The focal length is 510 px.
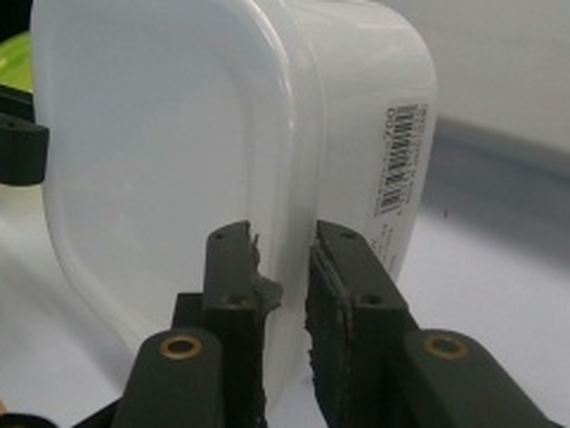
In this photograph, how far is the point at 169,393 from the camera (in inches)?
2.33

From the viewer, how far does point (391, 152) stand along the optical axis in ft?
0.480

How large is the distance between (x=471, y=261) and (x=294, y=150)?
146 millimetres

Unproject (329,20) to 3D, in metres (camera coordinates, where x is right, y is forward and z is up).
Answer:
(0.011, 0.128, 0.047)

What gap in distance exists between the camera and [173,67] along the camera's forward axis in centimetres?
13.7

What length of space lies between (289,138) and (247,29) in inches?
1.00

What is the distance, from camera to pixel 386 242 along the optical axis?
0.167 m

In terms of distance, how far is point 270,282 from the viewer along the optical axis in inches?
4.38

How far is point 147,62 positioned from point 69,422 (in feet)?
0.550

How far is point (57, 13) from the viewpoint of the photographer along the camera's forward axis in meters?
0.175

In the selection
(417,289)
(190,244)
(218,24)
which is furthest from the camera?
(417,289)

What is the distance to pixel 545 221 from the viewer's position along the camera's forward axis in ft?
0.736

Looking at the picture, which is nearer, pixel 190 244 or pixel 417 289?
pixel 190 244

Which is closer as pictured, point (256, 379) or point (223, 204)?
point (256, 379)

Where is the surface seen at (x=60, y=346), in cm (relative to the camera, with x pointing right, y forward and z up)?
(-11.5, 24.9, -6.8)

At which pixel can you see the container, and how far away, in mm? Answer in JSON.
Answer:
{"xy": [166, 119], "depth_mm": 149}

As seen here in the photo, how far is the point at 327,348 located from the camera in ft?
0.285

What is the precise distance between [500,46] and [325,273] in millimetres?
233
